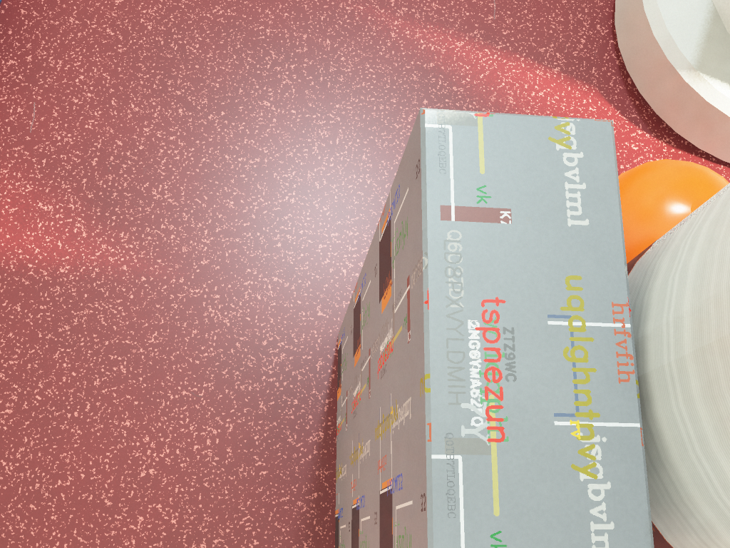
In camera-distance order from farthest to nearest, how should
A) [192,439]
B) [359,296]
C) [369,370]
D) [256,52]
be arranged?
1. [256,52]
2. [192,439]
3. [359,296]
4. [369,370]

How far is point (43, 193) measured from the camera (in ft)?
1.09

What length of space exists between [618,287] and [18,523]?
232mm

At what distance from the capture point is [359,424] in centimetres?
24.3

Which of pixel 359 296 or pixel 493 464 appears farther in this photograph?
pixel 359 296

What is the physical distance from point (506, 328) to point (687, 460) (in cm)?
3.7

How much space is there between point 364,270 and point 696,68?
186mm

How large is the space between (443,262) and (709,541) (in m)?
0.07

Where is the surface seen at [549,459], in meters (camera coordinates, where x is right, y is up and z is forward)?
(0.031, -0.031, 0.144)

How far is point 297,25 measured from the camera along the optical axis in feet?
1.22

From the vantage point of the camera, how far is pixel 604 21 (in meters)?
0.39

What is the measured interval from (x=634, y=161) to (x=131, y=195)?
0.694ft

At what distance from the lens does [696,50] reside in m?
0.35

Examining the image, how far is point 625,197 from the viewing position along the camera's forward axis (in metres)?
0.31

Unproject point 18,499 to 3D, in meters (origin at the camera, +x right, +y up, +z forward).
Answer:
(-0.121, -0.078, 0.298)

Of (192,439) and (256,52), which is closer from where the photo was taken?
(192,439)

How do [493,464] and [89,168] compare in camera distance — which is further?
[89,168]

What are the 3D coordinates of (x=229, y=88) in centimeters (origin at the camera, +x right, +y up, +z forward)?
(-5.6, 7.7, 35.7)

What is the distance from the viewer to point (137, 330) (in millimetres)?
321

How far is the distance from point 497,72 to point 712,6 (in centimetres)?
9.1

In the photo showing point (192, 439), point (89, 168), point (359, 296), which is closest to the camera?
point (359, 296)

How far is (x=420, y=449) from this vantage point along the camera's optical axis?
0.486 feet

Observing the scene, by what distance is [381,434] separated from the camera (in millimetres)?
198
